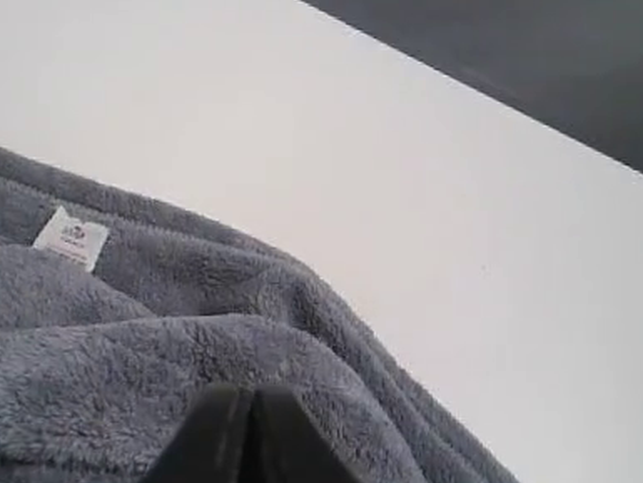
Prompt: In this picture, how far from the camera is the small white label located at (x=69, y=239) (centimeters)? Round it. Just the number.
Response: 37

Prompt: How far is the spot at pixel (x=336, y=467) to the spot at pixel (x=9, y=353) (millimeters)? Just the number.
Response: 180

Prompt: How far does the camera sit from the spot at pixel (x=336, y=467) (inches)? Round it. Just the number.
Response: 4

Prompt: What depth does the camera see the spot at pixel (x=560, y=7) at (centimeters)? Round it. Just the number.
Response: 98

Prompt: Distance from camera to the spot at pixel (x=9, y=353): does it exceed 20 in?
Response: No

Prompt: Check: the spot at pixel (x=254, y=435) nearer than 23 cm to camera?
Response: Yes

